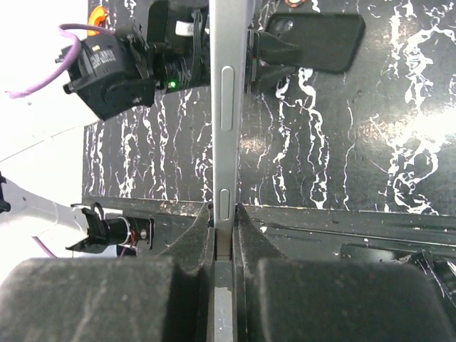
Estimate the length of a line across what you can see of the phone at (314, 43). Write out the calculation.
Real size: about 8.3 cm
Opposite edges: (314, 69), (316, 14)
Size in the image = sqrt((316 - 314)^2 + (69 - 14)^2) = 55 px
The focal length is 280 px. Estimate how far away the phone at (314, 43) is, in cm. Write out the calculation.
Distance = focal length * real size / size in the image = 280 * 8.3 / 55 = 42.3 cm
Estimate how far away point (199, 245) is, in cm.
9.1
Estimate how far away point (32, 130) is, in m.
0.298
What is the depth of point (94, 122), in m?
0.313
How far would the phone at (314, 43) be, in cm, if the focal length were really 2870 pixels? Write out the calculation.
Distance = focal length * real size / size in the image = 2870 * 8.3 / 55 = 433.1 cm
